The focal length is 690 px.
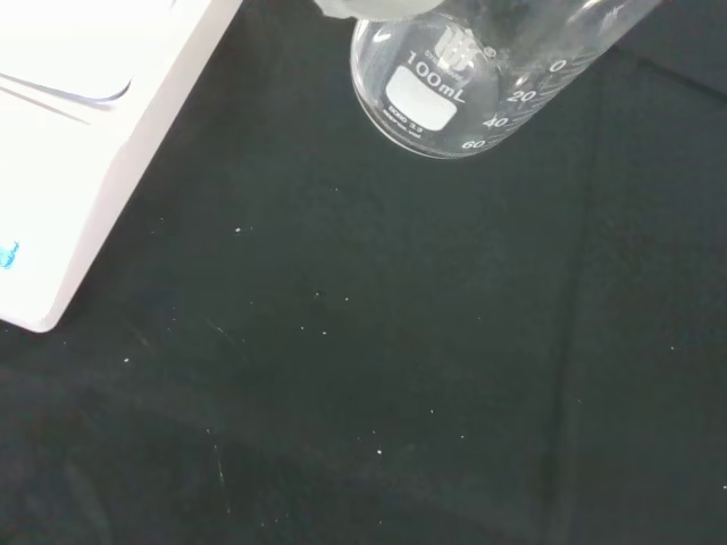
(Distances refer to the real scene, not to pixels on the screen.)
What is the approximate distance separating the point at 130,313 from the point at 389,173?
0.546ft

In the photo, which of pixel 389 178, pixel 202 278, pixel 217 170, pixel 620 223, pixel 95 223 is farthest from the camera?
pixel 620 223

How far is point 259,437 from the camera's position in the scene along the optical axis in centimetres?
32.6

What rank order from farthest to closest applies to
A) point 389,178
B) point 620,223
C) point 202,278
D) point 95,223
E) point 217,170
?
point 620,223 > point 389,178 > point 217,170 > point 202,278 > point 95,223

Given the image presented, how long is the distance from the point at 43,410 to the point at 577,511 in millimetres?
260

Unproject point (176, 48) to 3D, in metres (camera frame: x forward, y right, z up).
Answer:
(0.335, -0.091, 0.108)

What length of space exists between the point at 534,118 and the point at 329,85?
137mm

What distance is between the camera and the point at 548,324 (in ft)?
1.30

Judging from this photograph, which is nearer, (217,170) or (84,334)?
(84,334)

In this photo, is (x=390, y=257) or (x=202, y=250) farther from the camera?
(x=390, y=257)

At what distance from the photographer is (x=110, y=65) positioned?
11.89 inches

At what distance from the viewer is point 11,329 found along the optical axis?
315 millimetres

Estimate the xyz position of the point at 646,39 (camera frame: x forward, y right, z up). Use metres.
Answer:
(0.521, 0.208, 0.175)

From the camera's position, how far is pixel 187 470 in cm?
31.2

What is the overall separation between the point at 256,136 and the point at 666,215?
267 mm

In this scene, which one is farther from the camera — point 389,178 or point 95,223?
point 389,178

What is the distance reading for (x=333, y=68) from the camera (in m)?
0.43

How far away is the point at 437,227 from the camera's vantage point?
0.40 metres

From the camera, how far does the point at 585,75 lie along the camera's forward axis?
19.18 inches

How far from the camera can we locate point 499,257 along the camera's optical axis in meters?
0.41

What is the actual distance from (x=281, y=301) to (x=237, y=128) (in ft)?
0.35

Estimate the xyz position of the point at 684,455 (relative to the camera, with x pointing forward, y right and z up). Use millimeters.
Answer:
(387, 175, -101)

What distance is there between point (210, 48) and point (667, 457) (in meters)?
0.34
